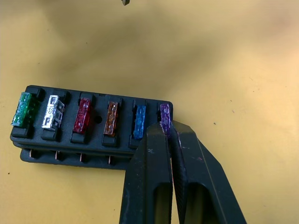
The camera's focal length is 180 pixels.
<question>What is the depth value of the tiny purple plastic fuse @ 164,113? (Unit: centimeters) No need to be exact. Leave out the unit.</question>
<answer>11</answer>
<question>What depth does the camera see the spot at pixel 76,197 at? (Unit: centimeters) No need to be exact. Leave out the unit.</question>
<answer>13</answer>
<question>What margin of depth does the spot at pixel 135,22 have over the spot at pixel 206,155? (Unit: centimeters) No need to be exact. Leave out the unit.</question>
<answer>10</answer>
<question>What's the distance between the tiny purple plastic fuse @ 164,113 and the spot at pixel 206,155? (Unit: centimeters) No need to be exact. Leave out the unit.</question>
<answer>4</answer>
